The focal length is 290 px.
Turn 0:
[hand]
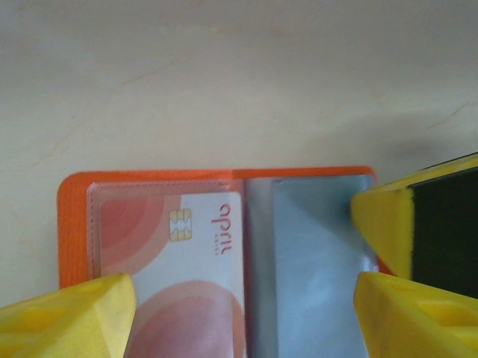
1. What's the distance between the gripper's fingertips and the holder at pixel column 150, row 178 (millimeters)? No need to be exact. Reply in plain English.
From the fingertips, the distance to the holder at pixel column 150, row 178 comes to 57 mm.
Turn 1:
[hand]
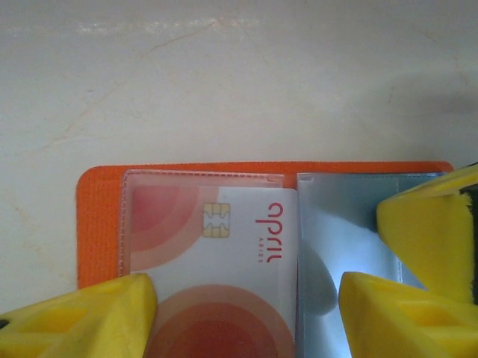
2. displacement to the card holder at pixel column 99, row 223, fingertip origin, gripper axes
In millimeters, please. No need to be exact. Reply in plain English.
Using the gripper's own axes, the move from the fingertips to the card holder at pixel column 99, row 223 is 46 mm left, 19 mm up and 8 mm forward.
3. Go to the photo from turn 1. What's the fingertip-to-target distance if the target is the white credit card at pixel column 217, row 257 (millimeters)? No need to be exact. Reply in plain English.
Straight-line range from the fingertips to the white credit card at pixel column 217, row 257: 14 mm.
